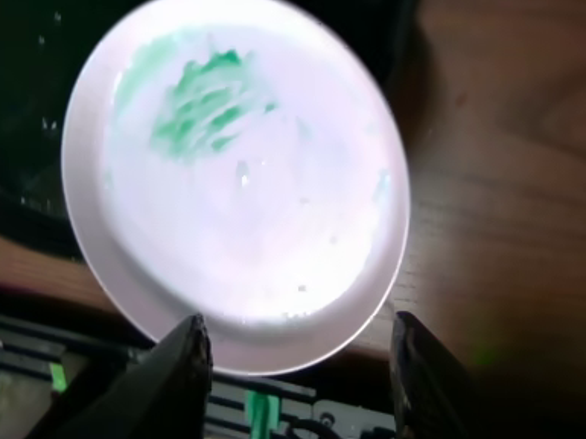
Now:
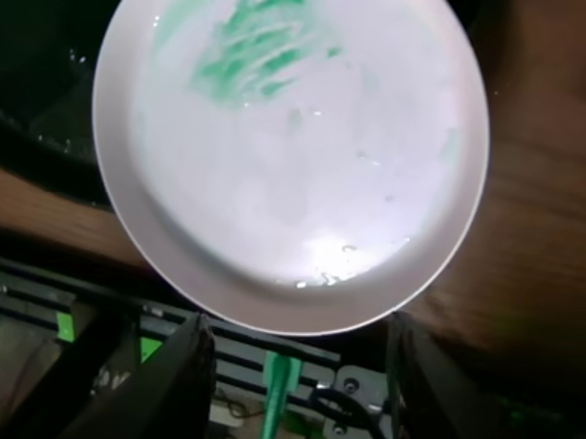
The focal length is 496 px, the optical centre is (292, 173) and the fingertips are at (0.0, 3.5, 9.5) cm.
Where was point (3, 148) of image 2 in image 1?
out of view
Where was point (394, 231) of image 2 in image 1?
[341, 269]
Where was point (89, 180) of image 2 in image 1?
[66, 236]
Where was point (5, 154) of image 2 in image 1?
out of view
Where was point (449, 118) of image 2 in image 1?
[378, 161]
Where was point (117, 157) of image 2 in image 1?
[89, 213]
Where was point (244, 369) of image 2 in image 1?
[227, 409]
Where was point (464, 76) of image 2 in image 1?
[384, 123]
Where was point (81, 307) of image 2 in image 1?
[72, 357]
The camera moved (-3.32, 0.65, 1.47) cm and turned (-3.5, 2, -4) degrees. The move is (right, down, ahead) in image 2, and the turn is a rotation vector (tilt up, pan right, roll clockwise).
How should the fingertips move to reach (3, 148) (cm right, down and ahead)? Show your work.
Same point in image 1: out of view, so can't triangulate
Depth: about 28.7 cm
Right of the camera: about -16.9 cm
Down from the camera: about -1.4 cm
Offset = (right, down, depth) - fingertips = (-16.9, -1.4, 28.7) - (0.0, 3.5, 9.5) = (-16.9, -4.9, 19.2) cm
Between the fingers? no
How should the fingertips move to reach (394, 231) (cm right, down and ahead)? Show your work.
Same point in image 1: (341, 269)
Lens distortion: small
With the camera's turn undone = (341, 269) rotated by (3.5, -2, 4) degrees = (318, 240)
Disparity in x = 318 - 394 = -76 px
Pixels from centre = 318 - 292 = 26 px
Depth = (focal length * move right - pixels from centre * move ahead) / disparity = (496 * (-3.32) - 26 * 1.47) / (-76) = (-1646.72 - 38.22) / (-76) = -1684.94 / (-76) = 22.2 cm
Right of the camera = (x - centre x) * depth / focal length = (394 - 292) * 22.2 / 496 = 4.6 cm
Down from the camera = (y - centre y) * depth / focal length = (231 - 173) * 22.2 / 496 = 2.6 cm
Offset = (right, down, depth) - fingertips = (4.6, 2.6, 22.2) - (0.0, 3.5, 9.5) = (4.6, -0.9, 12.7) cm
Between the fingers? no
